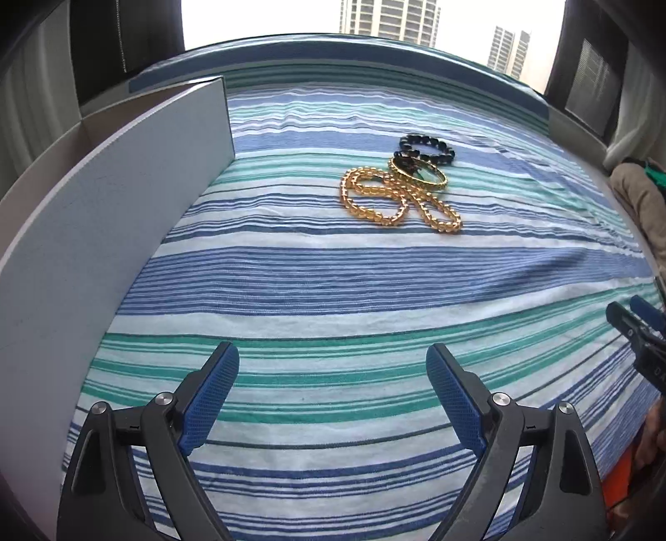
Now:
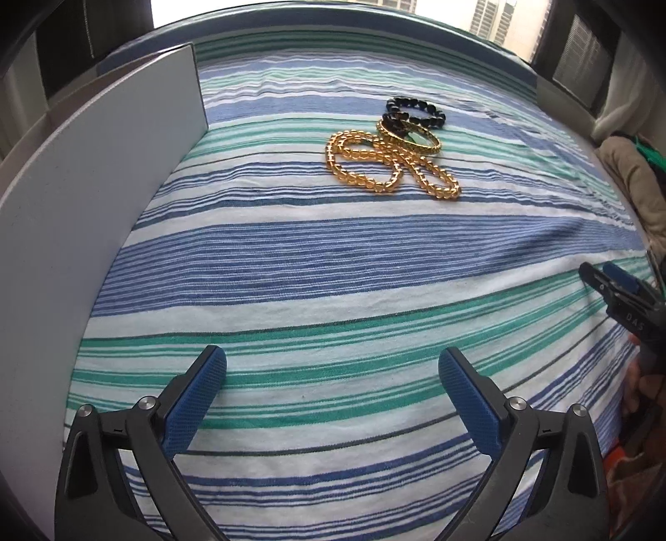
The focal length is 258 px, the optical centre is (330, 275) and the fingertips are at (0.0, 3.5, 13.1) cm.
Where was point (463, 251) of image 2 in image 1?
[460, 280]
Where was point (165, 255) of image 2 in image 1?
[191, 268]
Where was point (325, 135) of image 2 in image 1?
[341, 171]
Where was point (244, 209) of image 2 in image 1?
[264, 234]
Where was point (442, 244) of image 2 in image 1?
[440, 273]
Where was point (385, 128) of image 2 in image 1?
[395, 166]
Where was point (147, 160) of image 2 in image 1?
[179, 182]
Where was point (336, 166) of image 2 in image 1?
[349, 201]
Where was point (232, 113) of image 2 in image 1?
[258, 144]
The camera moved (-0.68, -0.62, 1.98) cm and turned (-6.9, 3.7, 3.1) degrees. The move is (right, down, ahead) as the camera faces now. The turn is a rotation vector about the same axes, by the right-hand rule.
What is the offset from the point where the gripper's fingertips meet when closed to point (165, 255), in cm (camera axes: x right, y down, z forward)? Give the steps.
Match in image 1: (191, 268)
Lens distortion: too large to triangulate
Estimated depth: about 14.0 cm
Right of the camera: about -10.6 cm
Down from the camera: about -1.2 cm
From the fingertips = (right, down, depth) - fingertips = (-10.6, -1.2, 14.0) - (0.0, 3.5, 13.1) = (-10.6, -4.7, 0.9) cm
Between the fingers? no
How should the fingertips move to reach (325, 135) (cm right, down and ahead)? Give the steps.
Match in image 1: (341, 171)
Lens distortion: too large to triangulate
Estimated depth: about 21.0 cm
Right of the camera: about -0.5 cm
Down from the camera: about -12.7 cm
From the fingertips = (right, down, depth) - fingertips = (-0.5, -12.7, 21.0) - (0.0, 3.5, 13.1) = (-0.5, -16.2, 7.9) cm
Between the fingers? no
